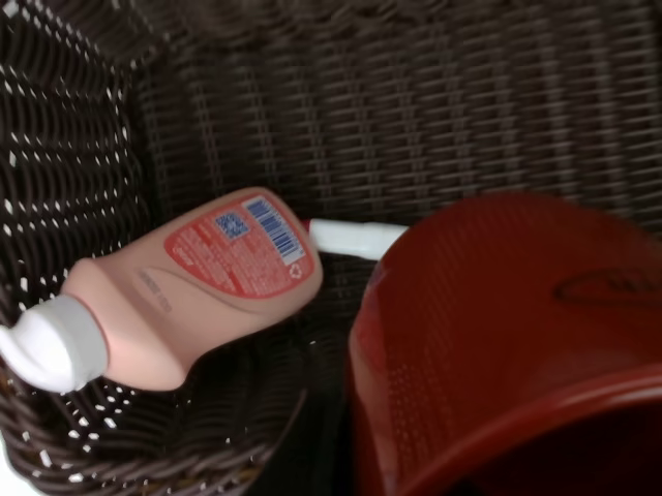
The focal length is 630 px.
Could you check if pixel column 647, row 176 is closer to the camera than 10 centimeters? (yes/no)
No.
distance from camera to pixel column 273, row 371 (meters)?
Approximately 0.249 meters.
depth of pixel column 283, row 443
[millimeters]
That's 95 millimeters.
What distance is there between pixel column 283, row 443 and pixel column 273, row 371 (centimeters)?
They're about 15.7 centimeters apart.
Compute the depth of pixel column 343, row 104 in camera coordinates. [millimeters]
271 millimeters or so.
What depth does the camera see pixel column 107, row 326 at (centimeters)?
I'd estimate 19.1 centimeters.
